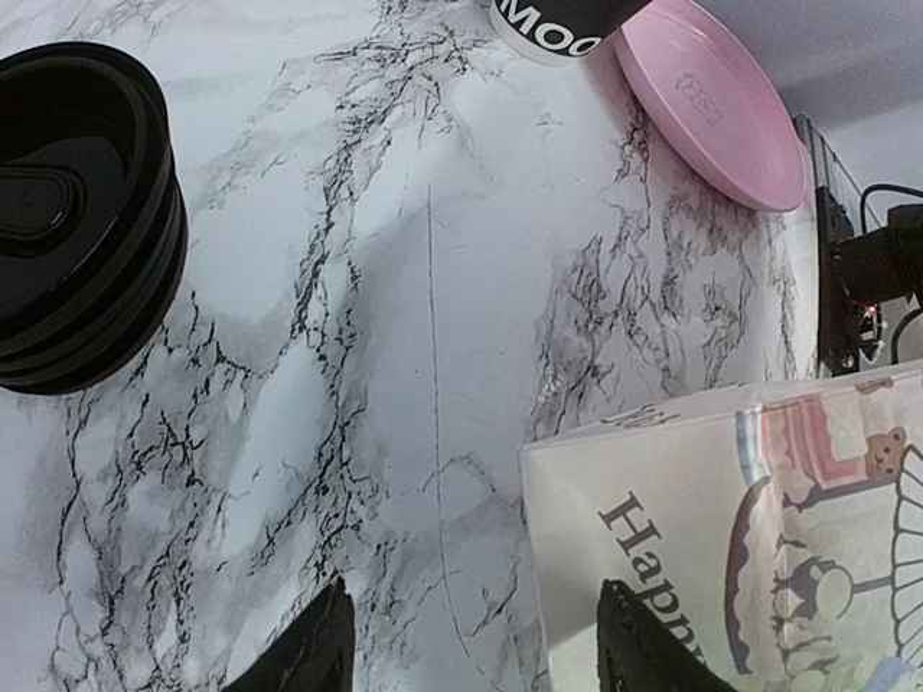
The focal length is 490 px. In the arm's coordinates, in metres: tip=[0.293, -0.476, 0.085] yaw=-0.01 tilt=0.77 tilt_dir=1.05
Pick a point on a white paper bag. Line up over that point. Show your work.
White paper bag: pixel (757, 511)
Spot straight below the gripper: (385, 554)
Gap right in the picture ≈ 0.043 m
Gap up in the picture ≈ 0.018 m
Picture right, in the arm's axes = (cos(yaw), sin(yaw)) = (cos(-0.01), sin(-0.01)) = (1.000, -0.010)
Picture up, in the arm's axes = (-sin(yaw), cos(yaw)) = (0.010, 1.000)
Move = gap right · picture right + gap up · picture up = 0.043 · (1.000, -0.010) + 0.018 · (0.010, 1.000) = (0.043, 0.018) m
New position = tip + move = (0.293, -0.476) + (0.043, 0.018) = (0.336, -0.458) m
Length of the move = √(0.043² + 0.018²) = 0.047 m
Lined up already (within 0.02 m)? 0.047 ≥ 0.02, so no
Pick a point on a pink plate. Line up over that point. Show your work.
Pink plate: pixel (703, 90)
Spot straight below the gripper: (385, 554)
Gap right in the picture ≈ 0.221 m
Gap up in the picture ≈ 0.289 m
Picture right, in the arm's axes = (cos(yaw), sin(yaw)) = (cos(-0.01), sin(-0.01)) = (1.000, -0.010)
Picture up, in the arm's axes = (-sin(yaw), cos(yaw)) = (0.010, 1.000)
Move = gap right · picture right + gap up · picture up = 0.221 · (1.000, -0.010) + 0.289 · (0.010, 1.000) = (0.224, 0.287) m
New position = tip + move = (0.293, -0.476) + (0.224, 0.287) = (0.517, -0.189) m
Length of the move = √(0.224² + 0.287²) = 0.364 m
Lined up already (within 0.02 m)? 0.364 ≥ 0.02, so no
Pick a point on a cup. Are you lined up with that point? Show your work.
Cup: pixel (553, 32)
Spot straight below the gripper: (385, 554)
Gap right in the picture ≈ 0.068 m
Gap up in the picture ≈ 0.240 m
Picture right, in the arm's axes = (cos(yaw), sin(yaw)) = (cos(-0.01), sin(-0.01)) = (1.000, -0.010)
Picture up, in the arm's axes = (-sin(yaw), cos(yaw)) = (0.010, 1.000)
Move = gap right · picture right + gap up · picture up = 0.068 · (1.000, -0.010) + 0.240 · (0.010, 1.000) = (0.070, 0.239) m
New position = tip + move = (0.293, -0.476) + (0.070, 0.239) = (0.363, -0.237) m
Length of the move = √(0.070² + 0.239²) = 0.249 m
Lined up (within 0.02 m)? 0.249 ≥ 0.02, so no
